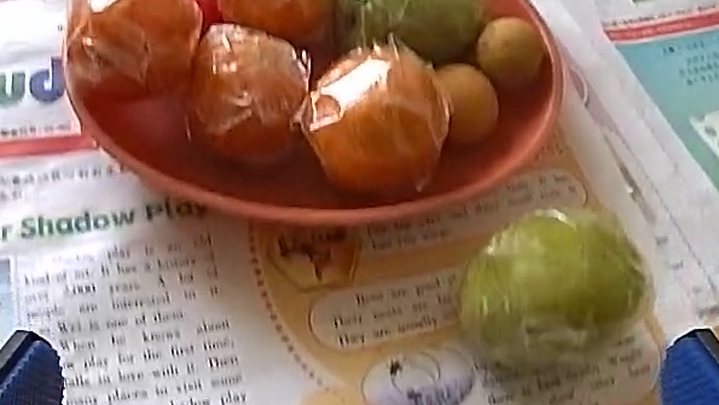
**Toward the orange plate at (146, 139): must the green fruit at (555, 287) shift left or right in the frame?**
Left.

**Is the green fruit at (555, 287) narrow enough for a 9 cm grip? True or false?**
True.

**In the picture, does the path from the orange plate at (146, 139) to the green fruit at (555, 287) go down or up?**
Down.

